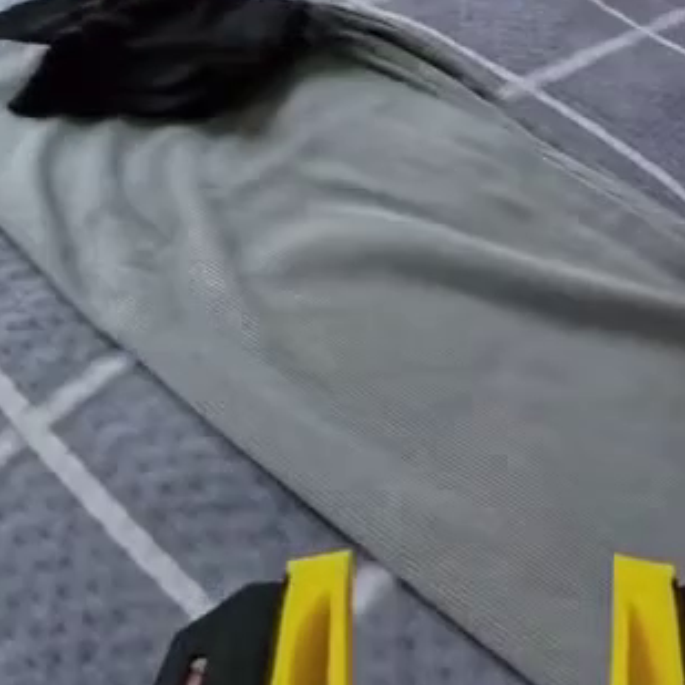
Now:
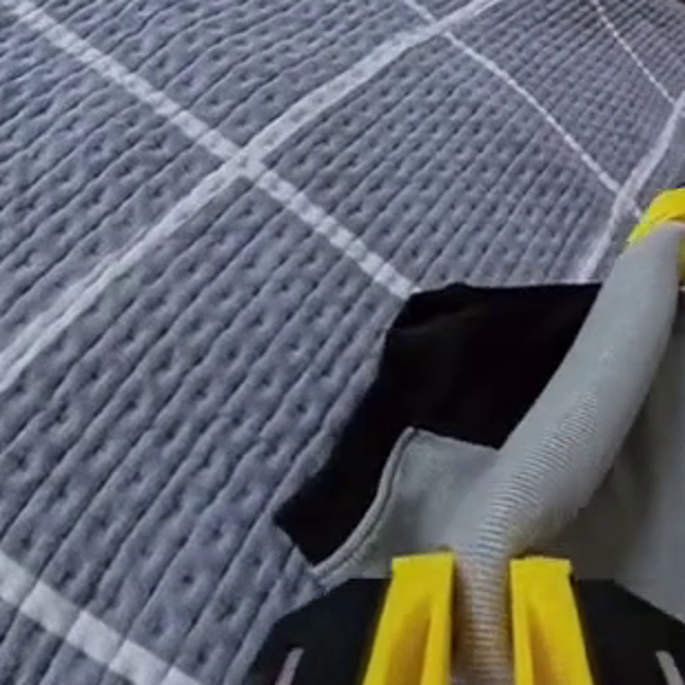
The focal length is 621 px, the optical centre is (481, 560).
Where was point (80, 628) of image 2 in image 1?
out of view
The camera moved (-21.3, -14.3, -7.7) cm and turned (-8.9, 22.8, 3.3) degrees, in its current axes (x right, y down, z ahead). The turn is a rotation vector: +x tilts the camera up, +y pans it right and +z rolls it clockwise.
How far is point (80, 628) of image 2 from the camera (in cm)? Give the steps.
Match in image 1: out of view, so can't triangulate
Estimated depth ≈ 17.2 cm
